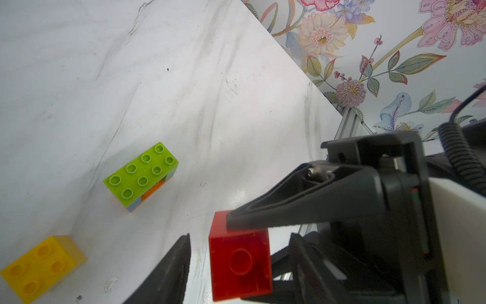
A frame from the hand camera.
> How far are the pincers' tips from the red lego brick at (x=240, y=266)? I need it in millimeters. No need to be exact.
12mm
